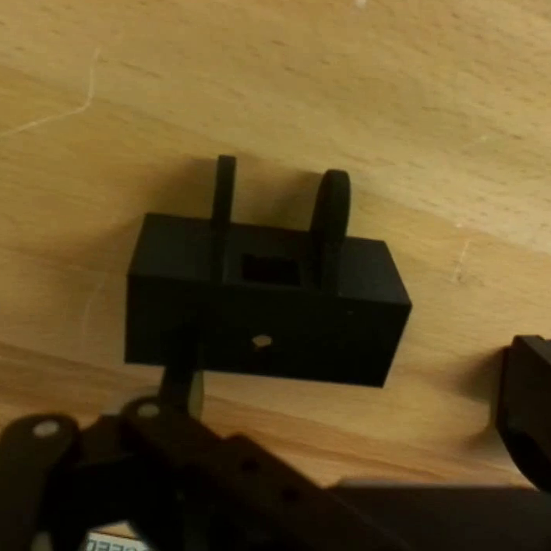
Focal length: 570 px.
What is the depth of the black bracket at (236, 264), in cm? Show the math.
Real span ~ 7.5 cm
Opposite edges: (134, 254), (401, 281)
Apparent span = sqrt((401 - 134)**2 + (281 - 254)**2) = 268 px
Distance = focal length * real span / apparent span = 570 * 7.5 / 268 = 16.0 cm
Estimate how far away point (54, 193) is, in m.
0.17
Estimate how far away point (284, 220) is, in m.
0.18
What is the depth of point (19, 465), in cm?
9.6
